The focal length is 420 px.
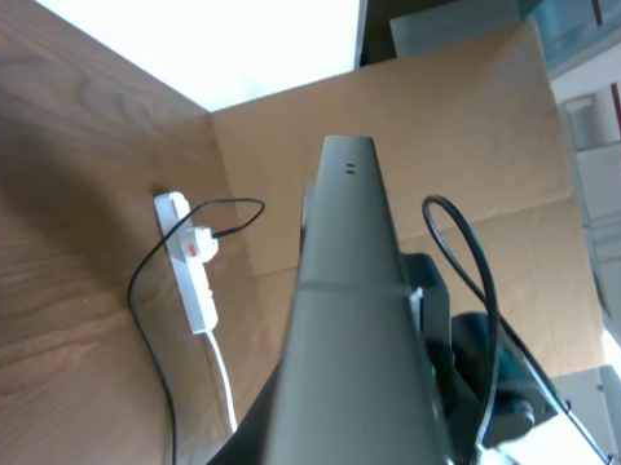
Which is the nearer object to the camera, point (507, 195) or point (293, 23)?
point (293, 23)

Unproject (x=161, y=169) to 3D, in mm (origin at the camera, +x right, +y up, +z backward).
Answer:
(-227, 96, -646)

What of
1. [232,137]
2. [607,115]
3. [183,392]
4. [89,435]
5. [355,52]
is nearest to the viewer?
[89,435]

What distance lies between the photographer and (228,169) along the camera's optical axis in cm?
101.5

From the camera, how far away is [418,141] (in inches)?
37.51

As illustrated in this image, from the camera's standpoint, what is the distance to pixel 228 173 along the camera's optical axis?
101.6 cm

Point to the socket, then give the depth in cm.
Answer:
[192, 258], 57.9 cm

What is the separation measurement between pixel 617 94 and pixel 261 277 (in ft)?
9.999

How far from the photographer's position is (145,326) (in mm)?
487

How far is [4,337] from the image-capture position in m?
0.300

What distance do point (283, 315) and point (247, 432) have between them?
994mm

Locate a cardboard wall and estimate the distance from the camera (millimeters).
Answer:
(448, 129), 942 millimeters

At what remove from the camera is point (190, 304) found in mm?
601

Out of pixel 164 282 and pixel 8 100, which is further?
pixel 164 282

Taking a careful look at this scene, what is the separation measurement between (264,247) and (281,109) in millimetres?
330

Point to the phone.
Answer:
(349, 297)

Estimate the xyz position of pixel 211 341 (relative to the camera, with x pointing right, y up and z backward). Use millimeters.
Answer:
(-152, -168, -650)

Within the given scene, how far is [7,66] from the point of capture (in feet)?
1.216

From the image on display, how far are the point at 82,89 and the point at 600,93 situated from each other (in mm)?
3474

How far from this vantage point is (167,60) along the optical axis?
670mm
